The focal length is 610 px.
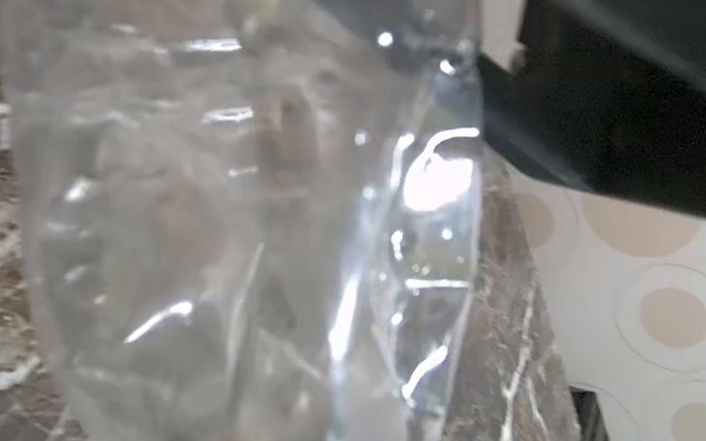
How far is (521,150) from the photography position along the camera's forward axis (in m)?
0.12

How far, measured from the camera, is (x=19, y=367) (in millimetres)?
178

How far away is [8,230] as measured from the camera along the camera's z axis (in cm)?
17.9

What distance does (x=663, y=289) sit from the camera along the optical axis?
63.2 centimetres

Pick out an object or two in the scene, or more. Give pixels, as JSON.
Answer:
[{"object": "clear bottle", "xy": [223, 115]}]

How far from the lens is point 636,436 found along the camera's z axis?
27.18 inches

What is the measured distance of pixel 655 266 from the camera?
62.8 cm
